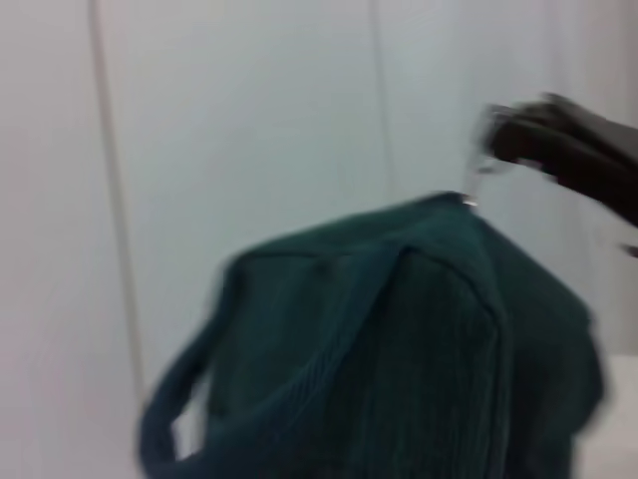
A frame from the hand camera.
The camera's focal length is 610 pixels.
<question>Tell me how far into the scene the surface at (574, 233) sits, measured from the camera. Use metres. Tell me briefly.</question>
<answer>In camera coordinates, the surface at (574, 233) has a depth of 1.151 metres.</answer>
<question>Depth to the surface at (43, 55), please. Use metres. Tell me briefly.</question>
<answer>The range from the camera to the surface at (43, 55) is 0.438 metres.</answer>
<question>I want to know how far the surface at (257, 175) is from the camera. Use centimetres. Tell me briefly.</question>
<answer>The depth of the surface at (257, 175) is 58.3 centimetres.</answer>
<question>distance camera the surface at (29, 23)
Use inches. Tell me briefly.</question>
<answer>Along the camera's viewing axis, the surface at (29, 23) is 17.0 inches out.</answer>
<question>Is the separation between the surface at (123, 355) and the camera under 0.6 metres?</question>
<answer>Yes.</answer>
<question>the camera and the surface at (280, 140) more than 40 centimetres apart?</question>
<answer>Yes.</answer>
